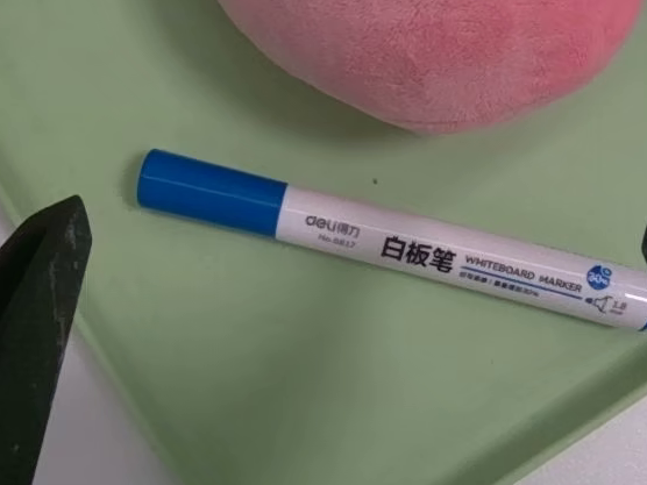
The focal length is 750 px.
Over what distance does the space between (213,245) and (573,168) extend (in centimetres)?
10.3

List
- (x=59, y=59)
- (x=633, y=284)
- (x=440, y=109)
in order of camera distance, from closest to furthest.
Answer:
1. (x=440, y=109)
2. (x=633, y=284)
3. (x=59, y=59)

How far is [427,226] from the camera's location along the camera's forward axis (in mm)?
197

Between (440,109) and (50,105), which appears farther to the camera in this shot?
(50,105)

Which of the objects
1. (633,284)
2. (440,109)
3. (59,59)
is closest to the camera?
(440,109)

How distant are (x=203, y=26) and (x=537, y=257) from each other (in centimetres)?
11.3

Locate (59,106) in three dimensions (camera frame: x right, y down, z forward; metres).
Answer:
(-0.075, -0.039, 0.213)

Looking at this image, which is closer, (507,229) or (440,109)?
(440,109)

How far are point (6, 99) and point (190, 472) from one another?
11.8 cm

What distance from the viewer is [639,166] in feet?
0.695

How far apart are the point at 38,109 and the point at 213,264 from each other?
0.067m

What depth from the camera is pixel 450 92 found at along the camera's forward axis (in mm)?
159

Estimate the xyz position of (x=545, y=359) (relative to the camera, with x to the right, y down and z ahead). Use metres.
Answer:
(0.061, 0.032, 0.208)

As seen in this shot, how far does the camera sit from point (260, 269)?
20.9 cm

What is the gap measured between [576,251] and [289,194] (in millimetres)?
82

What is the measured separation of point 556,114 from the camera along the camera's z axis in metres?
0.213

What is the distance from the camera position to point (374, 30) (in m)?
0.150

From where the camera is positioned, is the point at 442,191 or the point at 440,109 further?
the point at 442,191

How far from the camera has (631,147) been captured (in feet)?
0.696

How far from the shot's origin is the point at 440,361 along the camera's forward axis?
208 mm

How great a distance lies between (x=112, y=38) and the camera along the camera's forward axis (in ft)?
0.702

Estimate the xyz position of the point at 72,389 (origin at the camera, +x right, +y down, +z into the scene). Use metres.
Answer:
(-0.071, 0.042, 0.210)

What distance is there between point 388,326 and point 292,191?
0.151 ft
